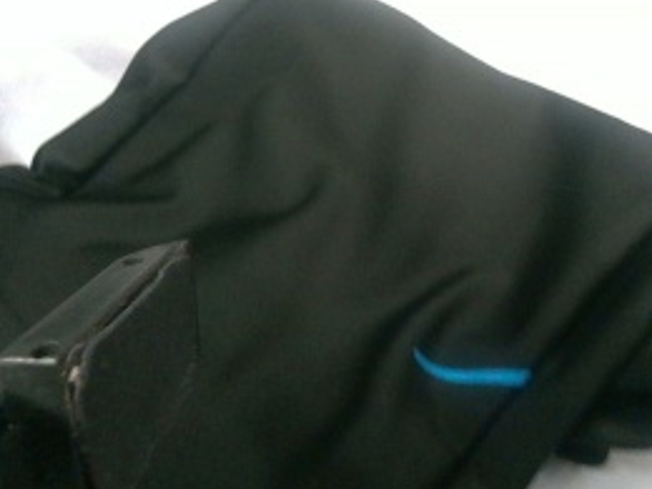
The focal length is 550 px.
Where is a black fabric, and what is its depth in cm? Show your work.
Pixel: (427, 216)
Edge pixels: (38, 155), (642, 443)
Span in the image = √((642 − 38)² + (443 − 155)²) = 669 px
Real span ≈ 20.7 cm
Distance from the camera = focal length × real span / span in the image = 550 × 20.7 / 669 = 17.0 cm
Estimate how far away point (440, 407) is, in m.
0.141
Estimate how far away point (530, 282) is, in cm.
15.6
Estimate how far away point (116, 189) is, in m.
0.186
